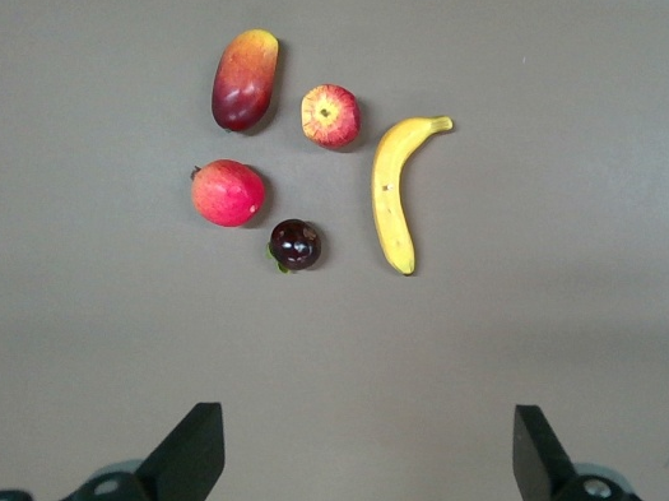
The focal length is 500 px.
Could you tell me how far to the left or right the banana at (x=408, y=135) is from the fingers? It's 0.8 inches to the right.
Shift needed to aim at the plain pinkish-red round fruit at (x=226, y=188), excluding any forward motion? Just 7.2 inches to the left and 3.6 inches up.
how much further forward from fingertips to the dark fruit at (x=294, y=245) Roughly 16.0 inches ahead of the tips.
What left/right and up/down correction puts the apple at (x=331, y=116) dead ahead of the jaws? Approximately 2.5 inches to the left and 6.6 inches up.
How much should the hand move up or down, in its own frame, to line up with the dark fruit at (x=294, y=245)? Shift 1.0 inches up to line up.
If the end effector travels 8.1 inches straight along where it's pointed, does it stop short of the plain pinkish-red round fruit at (x=226, y=188)? (yes/no) Yes.
need to line the fingers up with the dark fruit at (x=294, y=245), which way, left or right? Should be left.
Am I supposed to move up or down in my camera frame to point at the banana at (x=408, y=135)? Looks like up.
